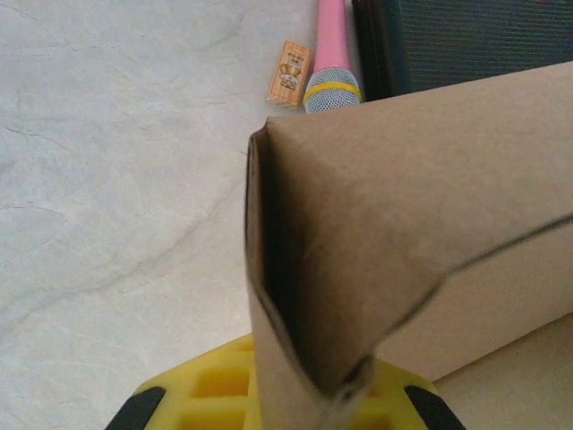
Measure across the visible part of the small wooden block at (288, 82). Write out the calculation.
Actual size ≈ 6.2 cm
Edge pixels: (282, 105), (300, 45)
Size in pixels = √((300 − 282)² + (105 − 45)²) = 63 px
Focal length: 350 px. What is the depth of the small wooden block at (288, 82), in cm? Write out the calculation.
Distance = focal length × actual size ÷ size in pixels = 350 × 6.2 ÷ 63 = 34.4 cm
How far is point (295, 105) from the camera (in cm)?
32.9
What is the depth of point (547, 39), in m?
0.340
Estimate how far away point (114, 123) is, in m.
0.302
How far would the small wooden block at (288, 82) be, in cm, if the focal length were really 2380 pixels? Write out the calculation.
Distance = focal length × actual size ÷ size in pixels = 2380 × 6.2 ÷ 63 = 234.2 cm
